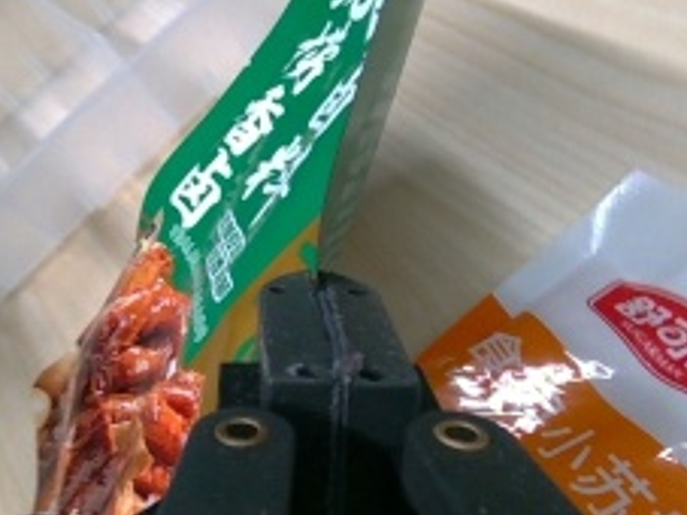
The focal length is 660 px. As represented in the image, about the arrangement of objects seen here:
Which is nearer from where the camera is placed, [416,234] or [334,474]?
[334,474]

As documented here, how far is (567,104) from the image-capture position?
9.46 inches

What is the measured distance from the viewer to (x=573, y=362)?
17.8 cm

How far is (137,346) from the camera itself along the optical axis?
0.627 feet

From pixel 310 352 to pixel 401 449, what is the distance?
16 millimetres

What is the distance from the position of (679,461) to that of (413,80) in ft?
0.559

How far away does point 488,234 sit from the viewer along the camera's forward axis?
224mm

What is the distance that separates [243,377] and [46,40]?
0.341m

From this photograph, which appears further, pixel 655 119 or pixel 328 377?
pixel 655 119

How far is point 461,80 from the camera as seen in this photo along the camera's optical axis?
0.262 meters

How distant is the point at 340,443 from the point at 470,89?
0.668ft

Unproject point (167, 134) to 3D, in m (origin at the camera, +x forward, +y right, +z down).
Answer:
(0.298, -0.082, -0.057)

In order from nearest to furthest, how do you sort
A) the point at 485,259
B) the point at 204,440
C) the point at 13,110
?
the point at 204,440, the point at 485,259, the point at 13,110

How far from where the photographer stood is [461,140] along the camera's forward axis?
0.247 metres

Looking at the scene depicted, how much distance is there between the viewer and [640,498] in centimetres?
14.9

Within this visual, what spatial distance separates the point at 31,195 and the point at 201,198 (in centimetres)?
10.1

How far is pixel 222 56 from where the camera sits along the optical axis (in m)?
0.296

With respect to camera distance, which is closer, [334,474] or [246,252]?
[334,474]

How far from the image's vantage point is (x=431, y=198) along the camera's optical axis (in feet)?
0.785

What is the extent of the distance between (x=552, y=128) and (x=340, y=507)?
18.7cm

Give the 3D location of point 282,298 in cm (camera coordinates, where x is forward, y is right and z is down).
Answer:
(10.8, -1.0, 0.7)

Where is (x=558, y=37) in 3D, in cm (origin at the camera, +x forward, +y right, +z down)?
(25.7, 7.7, -8.0)

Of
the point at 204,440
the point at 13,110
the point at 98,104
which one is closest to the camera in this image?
the point at 204,440
